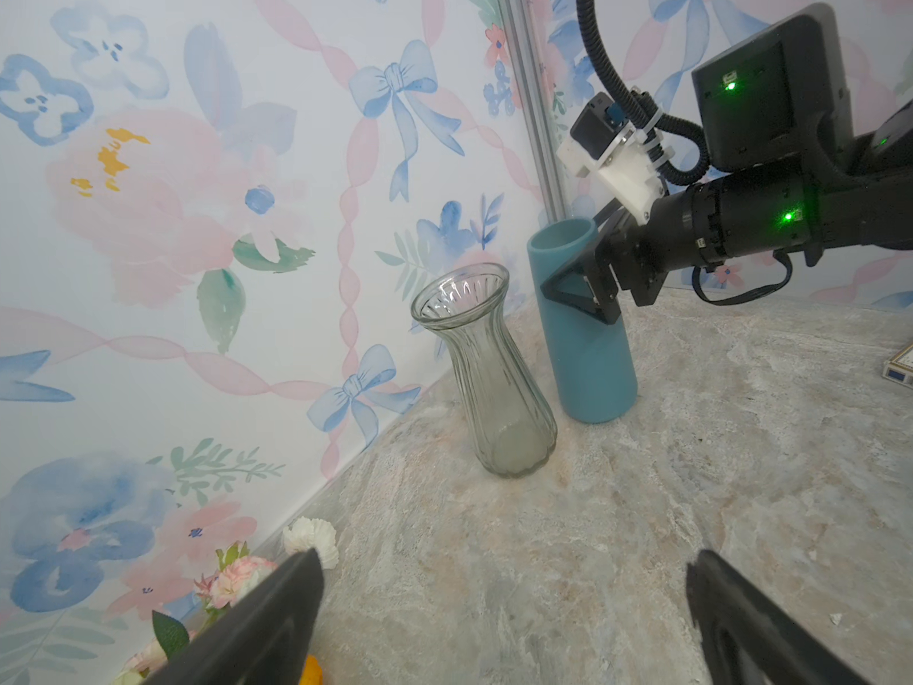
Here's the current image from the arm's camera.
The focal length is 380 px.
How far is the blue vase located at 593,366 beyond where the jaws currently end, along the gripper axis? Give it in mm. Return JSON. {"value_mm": 311}
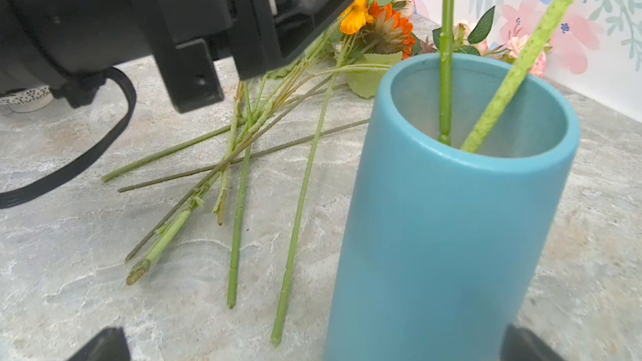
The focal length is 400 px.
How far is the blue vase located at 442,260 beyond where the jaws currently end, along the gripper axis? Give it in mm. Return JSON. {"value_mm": 44}
